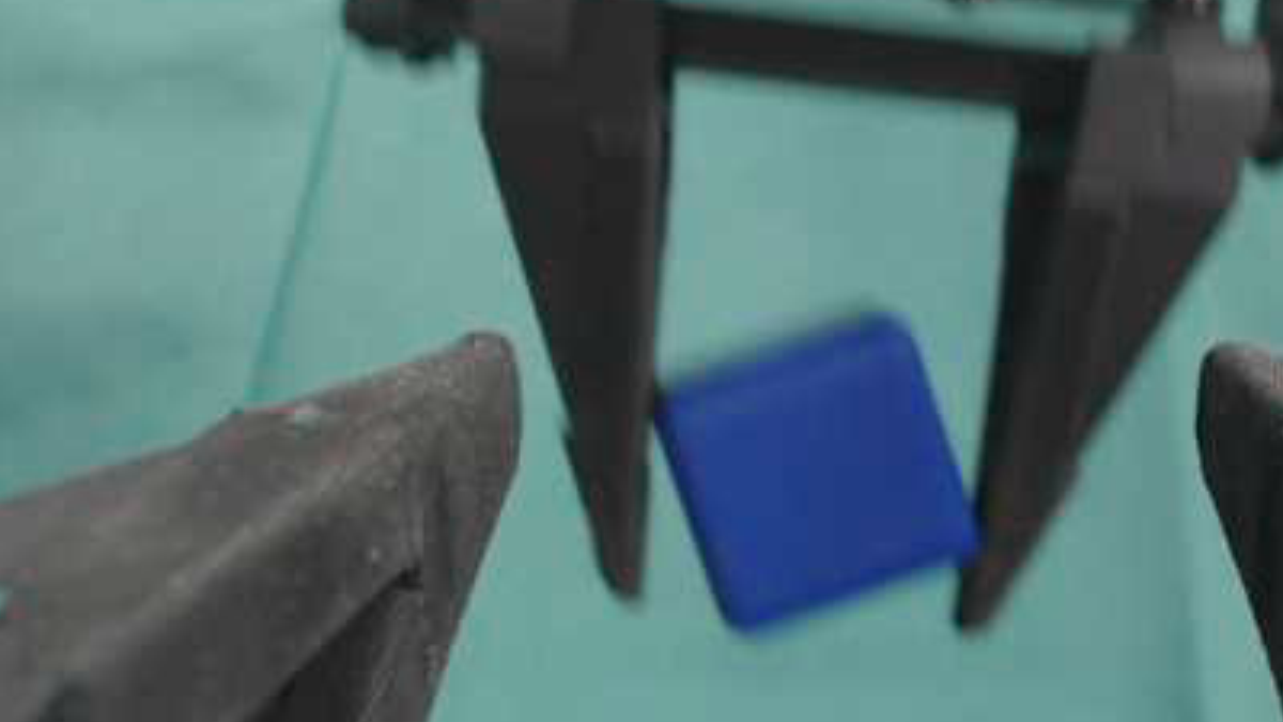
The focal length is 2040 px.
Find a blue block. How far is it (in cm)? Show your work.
Pixel: (813, 463)
Edges: (687, 515), (942, 426)
Size in pixels = √((942 - 687)² + (515 - 426)²) = 270 px
Physical size ≈ 3.2 cm
Distance from the camera = focal length · physical size / size in pixels = 2040 · 3.2 / 270 = 24.2 cm
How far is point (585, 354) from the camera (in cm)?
25.1
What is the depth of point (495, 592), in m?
0.49
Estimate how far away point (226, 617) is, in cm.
10.4
